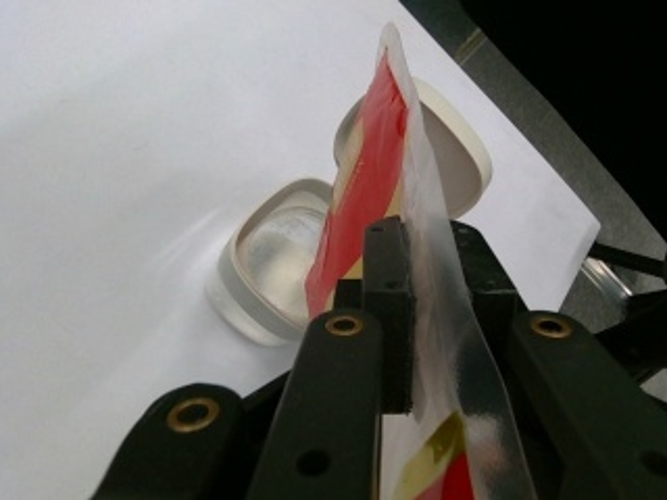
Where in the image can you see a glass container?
(269,261)

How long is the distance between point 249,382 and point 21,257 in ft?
0.504

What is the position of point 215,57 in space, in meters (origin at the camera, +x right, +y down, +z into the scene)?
(-0.090, -0.150, 0.359)

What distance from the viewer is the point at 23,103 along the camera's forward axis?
30.2 centimetres

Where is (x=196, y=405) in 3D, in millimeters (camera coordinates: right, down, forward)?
(-19, 21, 64)

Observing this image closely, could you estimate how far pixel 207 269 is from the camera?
316 millimetres

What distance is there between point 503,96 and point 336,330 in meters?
1.549

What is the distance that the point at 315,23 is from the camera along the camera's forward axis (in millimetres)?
401

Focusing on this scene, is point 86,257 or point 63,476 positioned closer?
point 63,476

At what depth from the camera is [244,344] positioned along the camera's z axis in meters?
0.312

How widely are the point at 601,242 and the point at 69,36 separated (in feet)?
5.008

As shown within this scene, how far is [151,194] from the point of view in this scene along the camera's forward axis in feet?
1.035

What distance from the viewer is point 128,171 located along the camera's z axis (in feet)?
1.030

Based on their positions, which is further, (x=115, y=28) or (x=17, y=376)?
(x=115, y=28)

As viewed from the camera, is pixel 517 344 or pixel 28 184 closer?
pixel 517 344

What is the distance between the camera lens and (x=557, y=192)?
455 mm

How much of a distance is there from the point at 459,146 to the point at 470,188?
21 millimetres

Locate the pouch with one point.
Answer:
[369,157]

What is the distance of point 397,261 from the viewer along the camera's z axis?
0.304 ft
